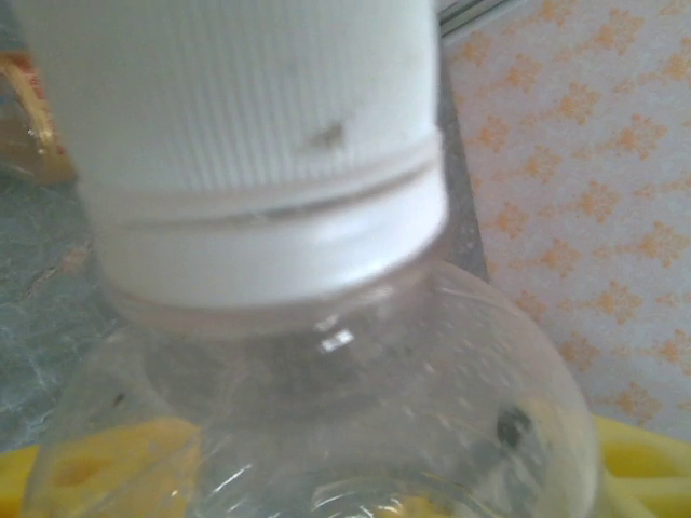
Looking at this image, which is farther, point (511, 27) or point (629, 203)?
point (511, 27)

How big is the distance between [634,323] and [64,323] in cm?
63.4

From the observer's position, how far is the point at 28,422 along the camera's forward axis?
0.229 metres

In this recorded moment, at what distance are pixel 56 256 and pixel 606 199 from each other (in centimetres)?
62.4

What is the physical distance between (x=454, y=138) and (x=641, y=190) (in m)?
0.258

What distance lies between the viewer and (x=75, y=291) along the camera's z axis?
254 millimetres

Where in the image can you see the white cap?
(259, 140)

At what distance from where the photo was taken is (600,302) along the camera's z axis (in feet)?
1.912

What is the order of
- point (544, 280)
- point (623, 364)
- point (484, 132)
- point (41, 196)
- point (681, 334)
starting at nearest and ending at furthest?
point (41, 196) < point (681, 334) < point (623, 364) < point (544, 280) < point (484, 132)

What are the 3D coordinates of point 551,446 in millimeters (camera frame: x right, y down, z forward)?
(35, 31, 69)

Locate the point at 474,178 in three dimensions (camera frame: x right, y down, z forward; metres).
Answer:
(0.222, -0.135, 0.701)

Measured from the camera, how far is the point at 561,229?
61.2cm

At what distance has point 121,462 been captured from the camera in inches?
2.71

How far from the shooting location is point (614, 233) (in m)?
0.566

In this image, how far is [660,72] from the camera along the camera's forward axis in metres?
0.522

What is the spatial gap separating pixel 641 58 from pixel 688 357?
0.380 meters

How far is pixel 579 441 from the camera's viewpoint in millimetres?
68

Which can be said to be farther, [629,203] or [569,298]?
[569,298]
